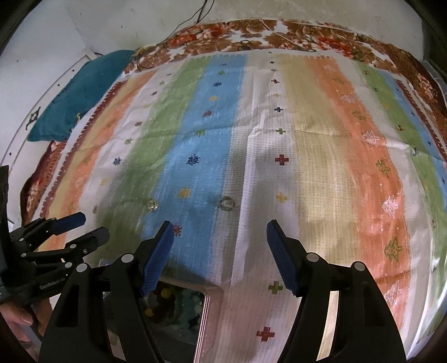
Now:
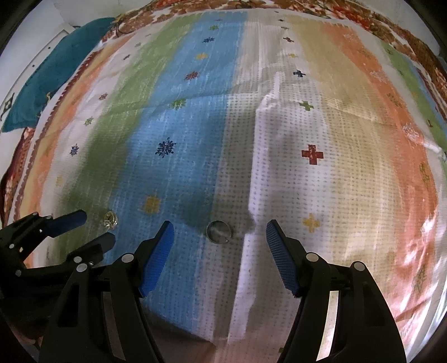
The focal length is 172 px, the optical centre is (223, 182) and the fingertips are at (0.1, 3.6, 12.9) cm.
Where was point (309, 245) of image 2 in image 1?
[280, 212]
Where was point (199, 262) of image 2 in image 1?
[214, 223]
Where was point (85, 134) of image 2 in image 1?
[126, 150]
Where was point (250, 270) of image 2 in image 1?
[245, 226]
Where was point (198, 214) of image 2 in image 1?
[214, 196]
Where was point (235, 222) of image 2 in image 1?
[236, 198]
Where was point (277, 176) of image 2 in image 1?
[260, 173]
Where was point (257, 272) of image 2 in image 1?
[249, 227]
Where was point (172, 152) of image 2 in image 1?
[198, 162]
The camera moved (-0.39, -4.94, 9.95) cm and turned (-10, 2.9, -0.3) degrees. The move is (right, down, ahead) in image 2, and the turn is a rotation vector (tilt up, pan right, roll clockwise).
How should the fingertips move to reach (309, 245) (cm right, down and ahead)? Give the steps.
Match in image 1: (280, 212)
Lens distortion: too large to triangulate
Estimated depth ~ 11.4 cm
Right of the camera ~ 6.6 cm
Down from the camera ~ 4.8 cm
Offset = (right, down, depth) - fingertips = (6.6, 4.8, 11.4) - (0.1, 3.6, 12.9) = (6.5, 1.2, -1.5) cm
Between the fingers? no
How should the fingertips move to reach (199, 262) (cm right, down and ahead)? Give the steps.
Match in image 1: (214, 223)
Lens distortion: too large to triangulate
Estimated depth ~ 12.5 cm
Right of the camera ~ -1.8 cm
Down from the camera ~ 6.4 cm
Offset = (right, down, depth) - fingertips = (-1.8, 6.4, 12.5) - (0.1, 3.6, 12.9) = (-1.9, 2.8, -0.4) cm
Between the fingers? no
